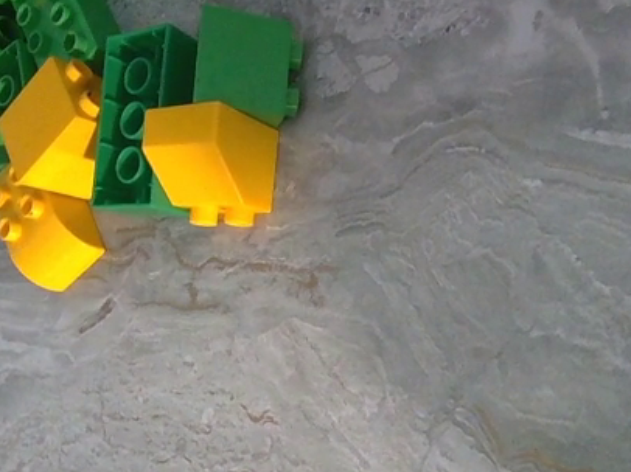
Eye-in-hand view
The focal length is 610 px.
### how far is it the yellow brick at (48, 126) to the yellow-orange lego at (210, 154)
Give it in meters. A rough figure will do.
0.08m.

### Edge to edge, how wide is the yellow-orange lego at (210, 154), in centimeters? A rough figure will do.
4cm.

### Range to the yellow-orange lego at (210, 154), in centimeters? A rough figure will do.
19cm.

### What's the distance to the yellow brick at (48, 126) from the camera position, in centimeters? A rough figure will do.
22cm.

